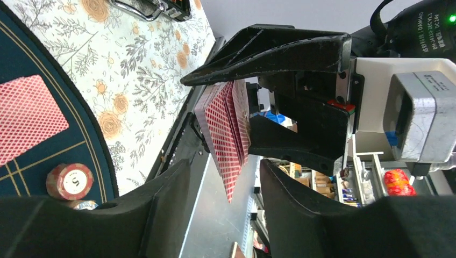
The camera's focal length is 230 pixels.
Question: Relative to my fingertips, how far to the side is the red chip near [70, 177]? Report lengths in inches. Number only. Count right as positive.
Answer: -6.7

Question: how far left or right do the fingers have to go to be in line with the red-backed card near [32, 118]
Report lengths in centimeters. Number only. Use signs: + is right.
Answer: -20.1

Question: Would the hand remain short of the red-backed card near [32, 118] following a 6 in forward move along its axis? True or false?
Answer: false

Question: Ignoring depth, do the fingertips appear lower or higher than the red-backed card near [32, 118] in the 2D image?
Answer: lower

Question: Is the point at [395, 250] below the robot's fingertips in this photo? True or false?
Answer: true

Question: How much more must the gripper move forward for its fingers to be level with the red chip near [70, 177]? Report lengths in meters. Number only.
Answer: 0.040

